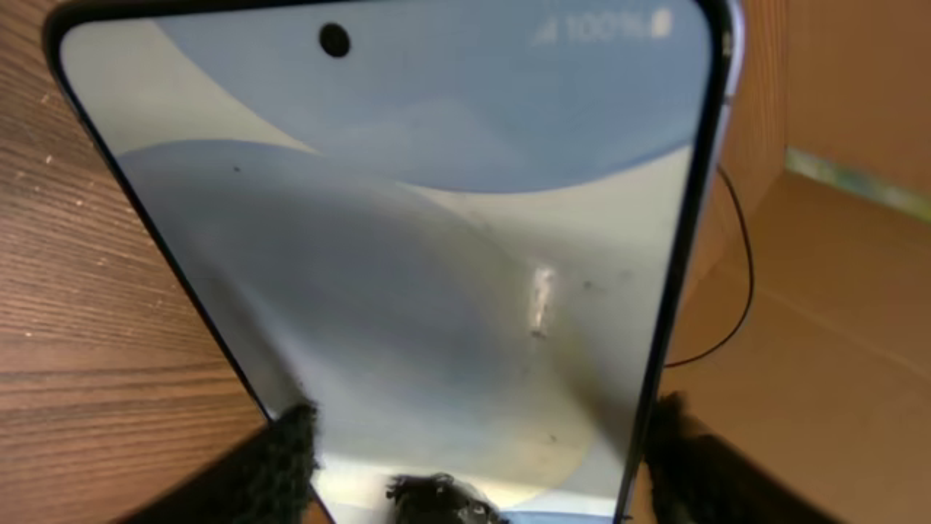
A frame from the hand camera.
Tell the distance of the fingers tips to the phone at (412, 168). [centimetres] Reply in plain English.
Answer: The Euclidean distance from the gripper fingertips to the phone at (412, 168) is 5.7 centimetres.
